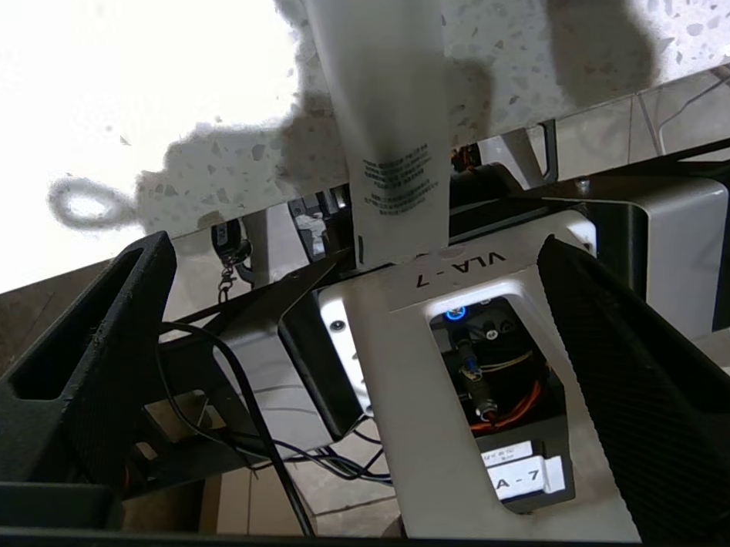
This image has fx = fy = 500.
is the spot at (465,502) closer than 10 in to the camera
yes
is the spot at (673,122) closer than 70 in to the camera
yes
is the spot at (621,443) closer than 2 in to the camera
no
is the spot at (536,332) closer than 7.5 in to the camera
no
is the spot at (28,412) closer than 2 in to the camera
no
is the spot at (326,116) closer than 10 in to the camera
yes
